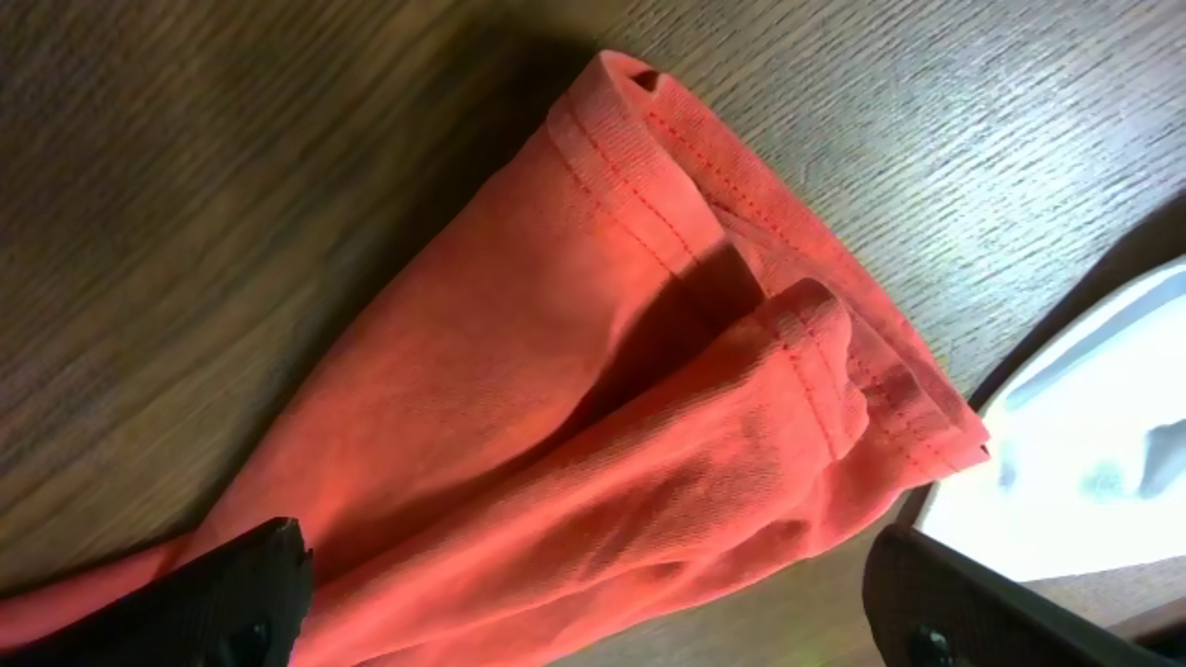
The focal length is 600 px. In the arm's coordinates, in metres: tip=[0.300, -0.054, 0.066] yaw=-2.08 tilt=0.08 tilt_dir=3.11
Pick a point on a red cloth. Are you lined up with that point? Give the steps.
Red cloth: pixel (627, 401)
Where the gripper would land: (580, 365)
Gap right in the image ~ 0.011 m
Gap up in the image ~ -0.012 m
Image right, in the arm's axes = (cos(yaw), sin(yaw)) = (cos(-2.08), sin(-2.08)) = (-0.487, -0.873)
Image up, in the arm's axes = (-sin(yaw), cos(yaw)) = (0.873, -0.487)
Move = gap right * image right + gap up * image up = 0.011 * (-0.487, -0.873) + (-0.012) * (0.873, -0.487) = (-0.016, -0.004) m
Goal = tip + move = (0.300, -0.054) + (-0.016, -0.004) = (0.284, -0.058) m
Length of the move = sqrt((-0.016)**2 + (-0.004)**2) = 0.016 m
Lined up (within 0.02 m)? 0.016 < 0.02, so yes
